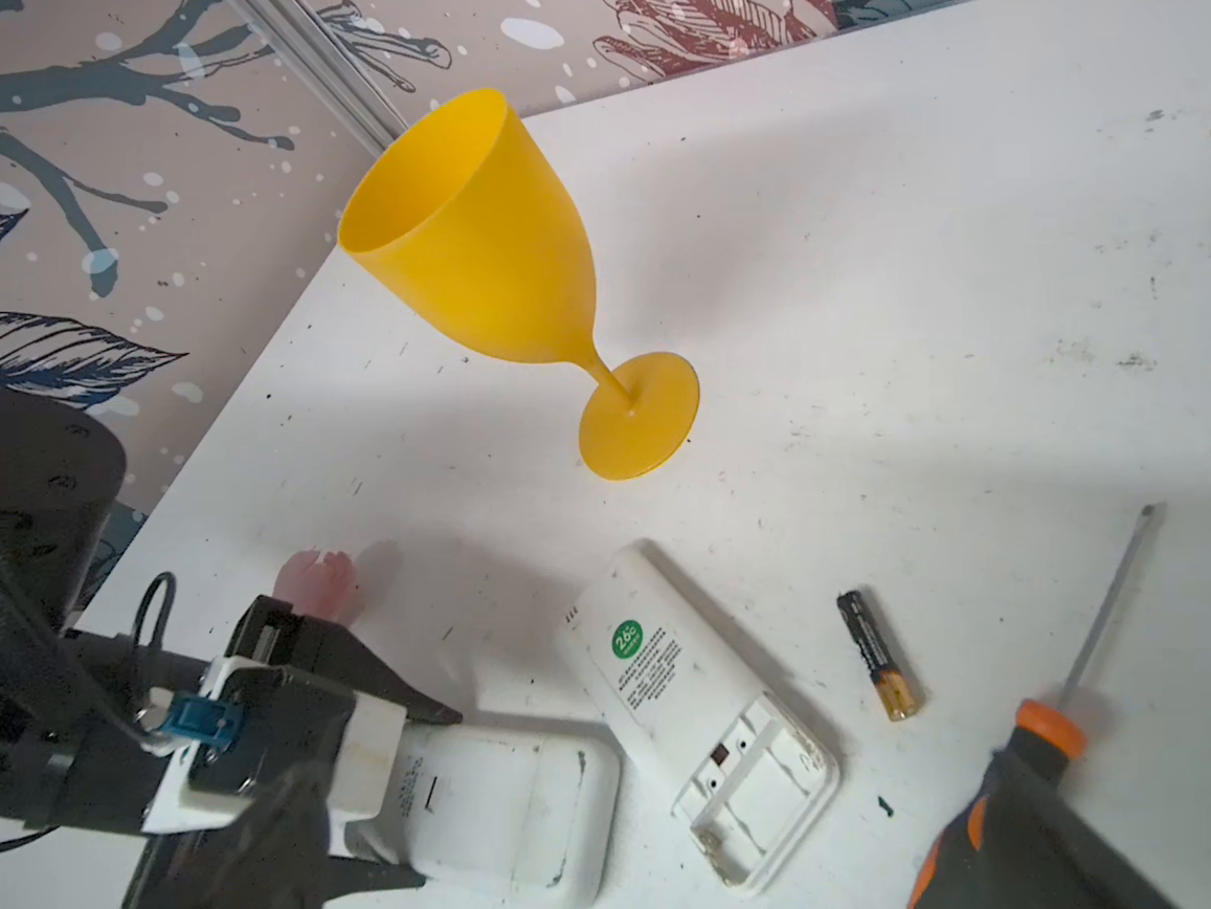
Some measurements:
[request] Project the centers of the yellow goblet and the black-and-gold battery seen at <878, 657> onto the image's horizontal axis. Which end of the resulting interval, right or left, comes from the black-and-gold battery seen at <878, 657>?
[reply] right
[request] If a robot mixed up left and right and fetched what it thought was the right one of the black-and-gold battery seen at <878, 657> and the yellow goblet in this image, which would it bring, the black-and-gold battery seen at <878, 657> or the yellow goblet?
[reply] the yellow goblet
